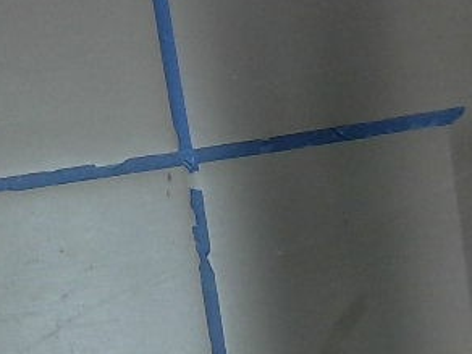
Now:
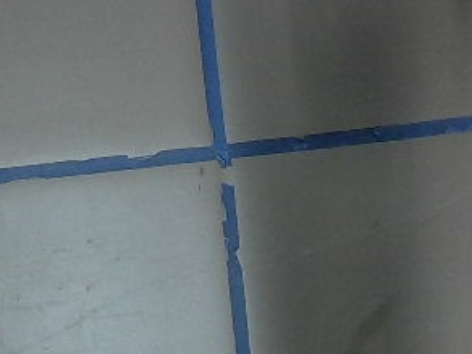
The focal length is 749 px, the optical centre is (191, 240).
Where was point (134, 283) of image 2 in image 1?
[108, 291]
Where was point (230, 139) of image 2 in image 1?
[196, 144]
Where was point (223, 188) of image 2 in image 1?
[192, 193]
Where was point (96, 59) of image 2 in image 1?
[59, 71]
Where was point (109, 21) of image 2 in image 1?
[70, 33]
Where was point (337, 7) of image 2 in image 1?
[295, 9]
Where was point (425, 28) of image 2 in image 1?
[384, 26]
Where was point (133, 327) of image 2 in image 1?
[109, 334]
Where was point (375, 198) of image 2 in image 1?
[343, 197]
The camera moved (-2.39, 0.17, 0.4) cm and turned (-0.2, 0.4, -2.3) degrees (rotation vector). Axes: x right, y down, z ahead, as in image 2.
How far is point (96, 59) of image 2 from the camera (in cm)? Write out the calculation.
Same point in image 1: (59, 71)
Lens distortion: small
Without the rotation = (59, 71) rotated by (0.2, -0.4, 2.3) degrees = (60, 63)
Shift in x = 60 - 96 = -36 px
Pixels from centre = 60 - 191 = -131 px
Depth = (focal length * move right - pixels from centre * move ahead) / shift = (749 * (-2.39) - (-131) * 0.4) / (-36) = (-1790.11 - (-52.4)) / (-36) = -1737.71 / (-36) = 48.3 cm
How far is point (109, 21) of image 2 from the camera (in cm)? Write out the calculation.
Same point in image 1: (70, 33)
Lens distortion: small
Without the rotation = (70, 33) rotated by (0.2, -0.4, 2.3) degrees = (73, 25)
Shift in x = 73 - 109 = -36 px
Pixels from centre = 73 - 191 = -118 px
Depth = (focal length * move right - pixels from centre * move ahead) / shift = (749 * (-2.39) - (-118) * 0.4) / (-36) = (-1790.11 - (-47.2)) / (-36) = -1742.91 / (-36) = 48.4 cm
